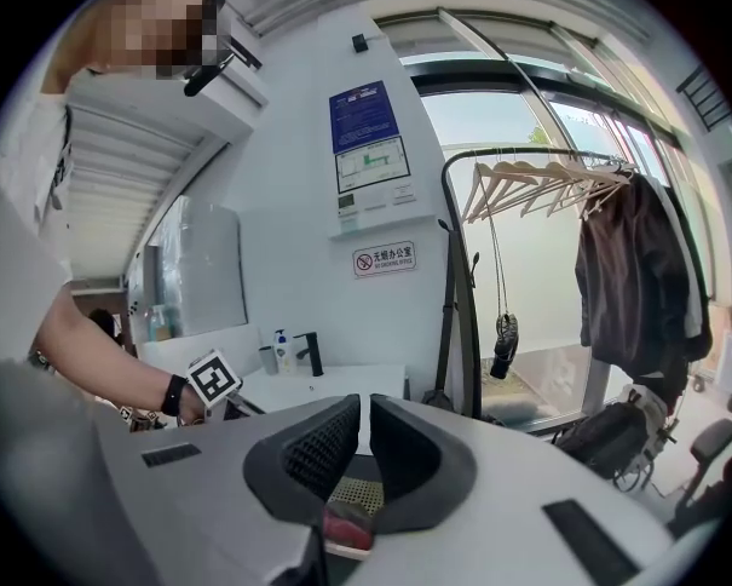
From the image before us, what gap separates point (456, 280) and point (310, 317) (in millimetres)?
628

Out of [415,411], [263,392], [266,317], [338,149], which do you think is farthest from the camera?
[266,317]

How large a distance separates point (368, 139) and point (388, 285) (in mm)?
654

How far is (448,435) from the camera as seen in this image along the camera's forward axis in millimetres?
57

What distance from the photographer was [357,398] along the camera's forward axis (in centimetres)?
9.8

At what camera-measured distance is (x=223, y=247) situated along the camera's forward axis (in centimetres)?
84.5

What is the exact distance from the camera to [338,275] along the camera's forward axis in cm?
77.3

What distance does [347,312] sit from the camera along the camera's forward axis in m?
0.76

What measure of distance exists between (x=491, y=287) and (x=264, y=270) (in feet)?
3.77

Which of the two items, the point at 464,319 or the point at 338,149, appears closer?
the point at 464,319

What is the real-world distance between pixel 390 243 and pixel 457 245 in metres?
0.26

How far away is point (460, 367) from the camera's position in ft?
1.94

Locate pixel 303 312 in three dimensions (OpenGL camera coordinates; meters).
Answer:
(-0.295, -0.092, -0.828)

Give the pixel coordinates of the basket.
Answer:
(361,497)

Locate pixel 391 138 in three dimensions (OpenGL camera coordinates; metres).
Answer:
(0.106, 0.661, -0.653)

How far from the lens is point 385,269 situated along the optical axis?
715 mm

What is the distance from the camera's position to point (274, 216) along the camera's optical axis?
879 millimetres

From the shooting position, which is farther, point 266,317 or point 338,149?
point 266,317
